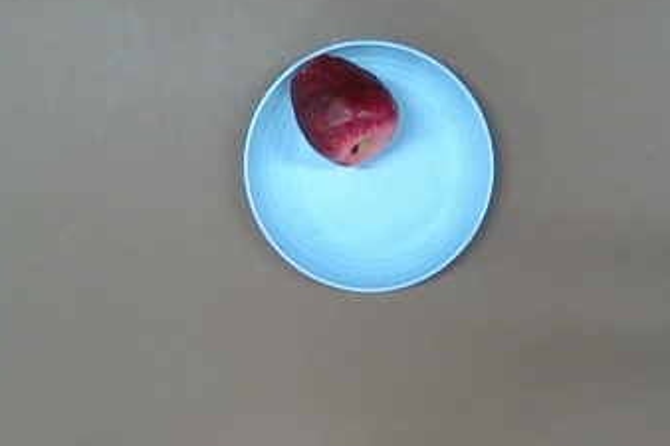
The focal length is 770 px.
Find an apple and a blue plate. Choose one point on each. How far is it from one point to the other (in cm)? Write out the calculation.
Apple: pixel (345, 111), depth ≈ 54.2 cm
Blue plate: pixel (403, 203), depth ≈ 62.7 cm
Offset across the image ≈ 7.2 cm
Depth offset = 62.7 - 54.2 = 8.5 cm
Straight-line distance = √(offset across the image² + depth offset²) = √(7.2² + 8.5²) = 11.1 cm
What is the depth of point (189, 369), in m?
0.659
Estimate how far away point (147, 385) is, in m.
0.662
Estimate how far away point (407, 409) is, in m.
0.660
